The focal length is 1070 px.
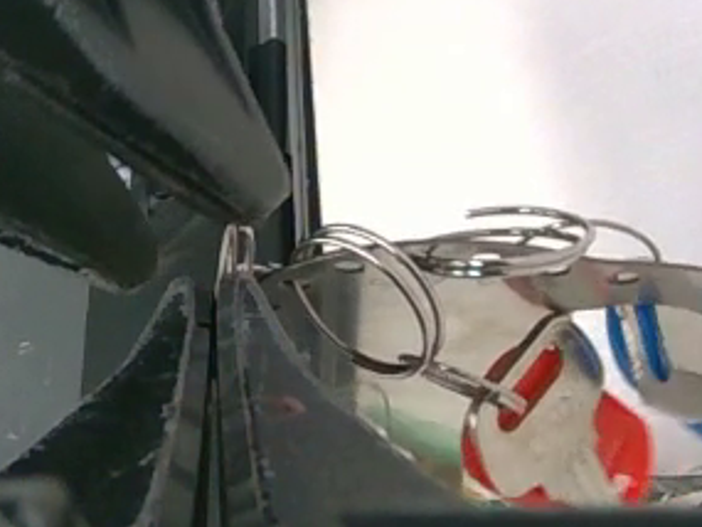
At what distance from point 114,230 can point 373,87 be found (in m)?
0.308

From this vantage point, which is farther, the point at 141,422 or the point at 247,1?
the point at 247,1

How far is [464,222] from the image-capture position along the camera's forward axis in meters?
0.406

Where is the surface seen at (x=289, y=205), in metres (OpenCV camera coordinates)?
(-0.029, -0.026, 0.474)

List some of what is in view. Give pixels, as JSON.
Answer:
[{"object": "keyring", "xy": [235, 254]}]

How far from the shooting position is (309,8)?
0.508m

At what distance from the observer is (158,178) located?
0.147m

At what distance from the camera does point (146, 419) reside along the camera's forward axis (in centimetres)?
9.3

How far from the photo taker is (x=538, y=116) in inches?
15.90

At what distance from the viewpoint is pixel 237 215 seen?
15.8cm

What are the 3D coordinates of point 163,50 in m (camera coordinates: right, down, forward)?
(-0.026, -0.029, 0.143)

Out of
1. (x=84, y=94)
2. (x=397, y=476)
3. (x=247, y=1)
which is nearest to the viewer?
(x=397, y=476)

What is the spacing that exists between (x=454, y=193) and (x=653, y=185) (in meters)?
0.079

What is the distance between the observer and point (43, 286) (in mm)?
569

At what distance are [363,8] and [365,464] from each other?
42.0cm

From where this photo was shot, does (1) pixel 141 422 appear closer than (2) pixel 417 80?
Yes

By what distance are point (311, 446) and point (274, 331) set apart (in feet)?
0.110

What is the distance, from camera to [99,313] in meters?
0.529
